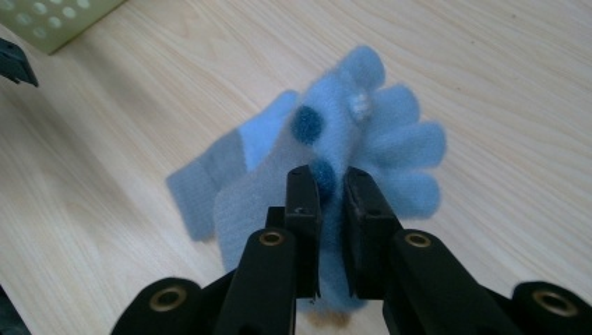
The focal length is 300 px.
Report the depth value at the basket at 56,21. Round it. Spell it out. Twenty-seven centimetres
what is distance of the point at 239,162 to the camera
Round it. Spell it out. Twenty-two centimetres
Which is at a greater distance from the camera, the point at 373,138 or the point at 485,84? The point at 485,84
Please verify whether the lens is less than 10 centimetres from the flat glove at 211,173. No
If I drew a straight line from the basket at 56,21 to the point at 522,224, how long would it be? Round it. Spell it out. Forty-one centimetres
Which one is closer to the lens, the point at 522,224 or the point at 23,198, in this image? The point at 522,224
Between the flat glove at 211,173 and the point at 373,138, how far is it? Round it. Spell it out. Fifteen centimetres
Estimate the true distance between the point at 23,198 and the point at 207,63. Round it. Spell it out. Nineteen centimetres
